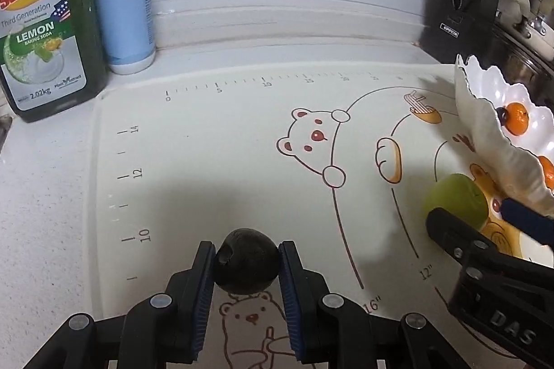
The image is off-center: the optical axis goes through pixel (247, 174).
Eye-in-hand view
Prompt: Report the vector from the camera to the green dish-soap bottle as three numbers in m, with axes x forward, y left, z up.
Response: (0.177, 0.183, 0.102)

